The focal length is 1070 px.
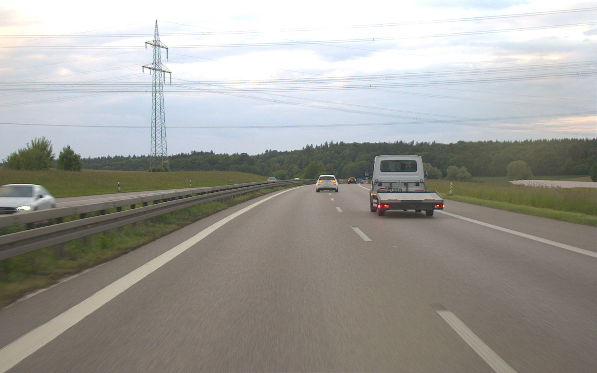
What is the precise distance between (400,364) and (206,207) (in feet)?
97.5

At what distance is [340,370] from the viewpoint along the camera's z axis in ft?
27.3

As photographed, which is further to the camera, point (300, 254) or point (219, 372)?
point (300, 254)

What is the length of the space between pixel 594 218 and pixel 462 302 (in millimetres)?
22493

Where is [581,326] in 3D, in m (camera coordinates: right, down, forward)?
(2.87, 1.44, 10.75)

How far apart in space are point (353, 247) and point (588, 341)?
12195 millimetres

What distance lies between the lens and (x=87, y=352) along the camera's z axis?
357 inches

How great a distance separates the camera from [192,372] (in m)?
8.20

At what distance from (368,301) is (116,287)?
353cm

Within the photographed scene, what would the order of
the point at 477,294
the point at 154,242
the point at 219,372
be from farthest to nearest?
1. the point at 154,242
2. the point at 477,294
3. the point at 219,372

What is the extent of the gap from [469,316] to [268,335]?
102 inches

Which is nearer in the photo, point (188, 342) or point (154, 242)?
point (188, 342)

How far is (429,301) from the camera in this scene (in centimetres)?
1276

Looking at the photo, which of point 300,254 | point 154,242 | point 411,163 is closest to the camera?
point 300,254

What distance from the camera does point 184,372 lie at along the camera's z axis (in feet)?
26.9

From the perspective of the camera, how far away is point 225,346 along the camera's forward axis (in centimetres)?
938

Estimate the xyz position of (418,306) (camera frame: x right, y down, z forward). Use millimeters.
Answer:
(1397, 1417, 12263)

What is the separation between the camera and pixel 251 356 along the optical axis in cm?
892

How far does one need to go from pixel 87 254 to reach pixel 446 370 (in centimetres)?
1171

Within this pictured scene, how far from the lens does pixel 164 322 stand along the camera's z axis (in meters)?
10.9

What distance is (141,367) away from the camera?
8389 millimetres

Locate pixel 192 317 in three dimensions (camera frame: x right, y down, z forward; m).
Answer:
(-1.10, 1.41, 11.21)

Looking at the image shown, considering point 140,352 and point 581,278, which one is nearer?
point 140,352
